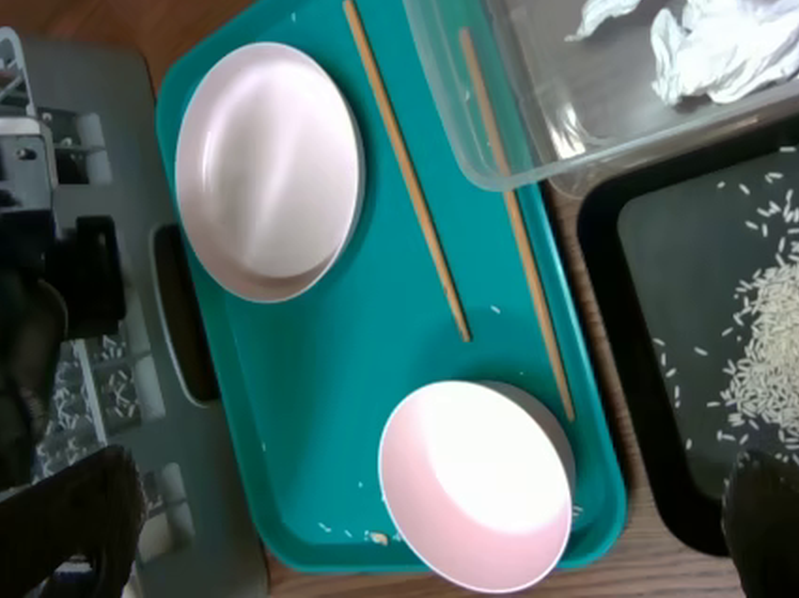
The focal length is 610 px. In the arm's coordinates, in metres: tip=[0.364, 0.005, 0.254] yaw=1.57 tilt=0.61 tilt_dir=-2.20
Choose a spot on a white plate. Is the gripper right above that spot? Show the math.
White plate: at (271, 166)
Where the gripper would land: (678, 289)
Error right in the picture: about -0.287 m
Error up in the picture: about 0.071 m
Picture right, in the arm's axes = (cos(yaw), sin(yaw)) = (cos(1.57), sin(1.57)) = (0.001, 1.000)
Picture up, in the arm's axes = (-sin(yaw), cos(yaw)) = (-1.000, 0.001)
Move = error right * picture right + error up * picture up = -0.287 * (0.001, 1.000) + 0.071 * (-1.000, 0.001) = (-0.071, -0.287) m
Target = tip + move = (0.364, 0.005) + (-0.071, -0.287) = (0.293, -0.282) m
Length of the move = sqrt((-0.071)^2 + (-0.287)^2) = 0.296 m
Lined up (within 0.02 m)? 0.296 >= 0.02, so no
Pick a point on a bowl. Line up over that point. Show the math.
Bowl: at (476, 459)
Where the gripper would land: (678, 289)
Error right in the picture: about -0.111 m
Error up in the picture: about -0.114 m
Picture right, in the arm's axes = (cos(yaw), sin(yaw)) = (cos(1.57), sin(1.57)) = (0.001, 1.000)
Picture up, in the arm's axes = (-sin(yaw), cos(yaw)) = (-1.000, 0.001)
Move = error right * picture right + error up * picture up = -0.111 * (0.001, 1.000) + (-0.114) * (-1.000, 0.001) = (0.114, -0.111) m
Target = tip + move = (0.364, 0.005) + (0.114, -0.111) = (0.478, -0.106) m
Length of the move = sqrt(0.114^2 + (-0.111)^2) = 0.159 m
Lined up before the move (within 0.02 m)? 0.159 >= 0.02, so no
